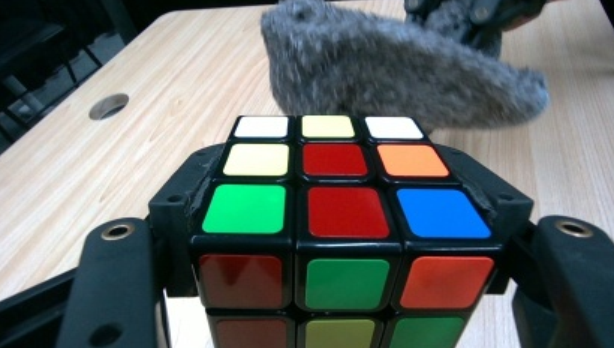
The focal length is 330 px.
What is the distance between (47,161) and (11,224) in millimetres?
78

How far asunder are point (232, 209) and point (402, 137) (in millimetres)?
51

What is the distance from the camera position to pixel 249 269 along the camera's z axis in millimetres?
67

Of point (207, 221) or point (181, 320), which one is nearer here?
point (207, 221)

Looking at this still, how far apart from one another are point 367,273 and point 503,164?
0.21 meters

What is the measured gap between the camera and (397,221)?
0.229 feet

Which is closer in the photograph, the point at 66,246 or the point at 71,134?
the point at 66,246

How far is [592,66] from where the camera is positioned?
285 mm

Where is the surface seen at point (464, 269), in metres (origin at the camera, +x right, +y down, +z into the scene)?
(0.033, 0.020, 0.067)

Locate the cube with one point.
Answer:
[346,213]

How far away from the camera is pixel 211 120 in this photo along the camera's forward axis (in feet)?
1.08

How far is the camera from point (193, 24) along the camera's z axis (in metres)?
0.50

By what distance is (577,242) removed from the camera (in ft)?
0.21

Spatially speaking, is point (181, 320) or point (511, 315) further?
point (181, 320)

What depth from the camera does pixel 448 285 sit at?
0.227 feet

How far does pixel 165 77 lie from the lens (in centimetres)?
40.8

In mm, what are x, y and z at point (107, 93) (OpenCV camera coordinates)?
(-254, -102, 409)

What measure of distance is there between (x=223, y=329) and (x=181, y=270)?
0.057 ft
